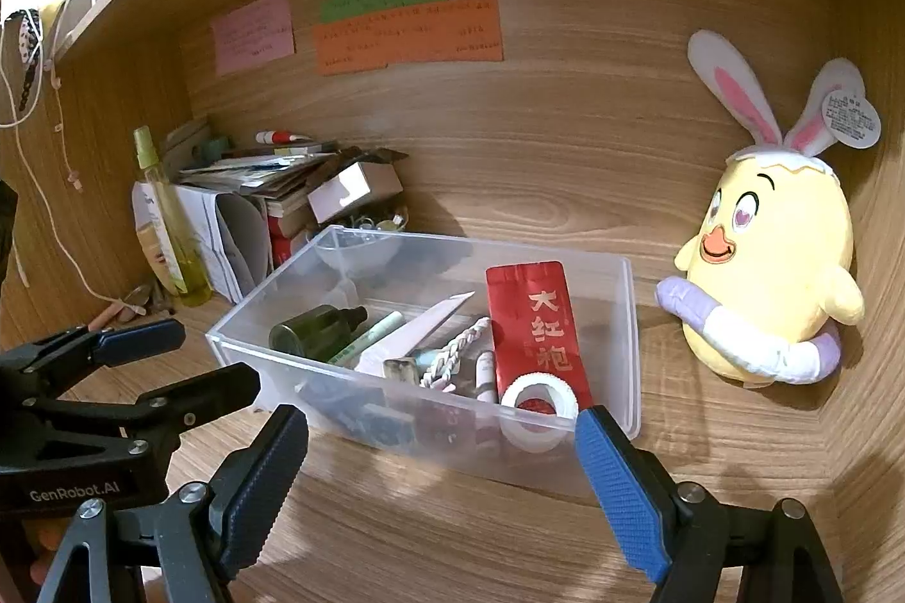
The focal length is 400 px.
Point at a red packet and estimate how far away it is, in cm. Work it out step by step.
Pixel: (529, 301)
Endpoints: (494, 342), (576, 333)
Size in the image = √((576 - 494)² + (342 - 333)²) = 82 px
Actual size ≈ 5.4 cm
Depth = focal length × actual size / size in the image = 400 × 5.4 / 82 = 26.3 cm
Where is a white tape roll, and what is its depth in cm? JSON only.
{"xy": [536, 385], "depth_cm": 20.0}
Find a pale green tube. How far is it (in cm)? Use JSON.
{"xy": [394, 318], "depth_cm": 32.7}
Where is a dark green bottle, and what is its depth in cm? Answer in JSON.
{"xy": [323, 330], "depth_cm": 28.3}
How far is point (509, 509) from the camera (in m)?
0.204
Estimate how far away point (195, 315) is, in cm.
39.3
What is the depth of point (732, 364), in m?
0.196
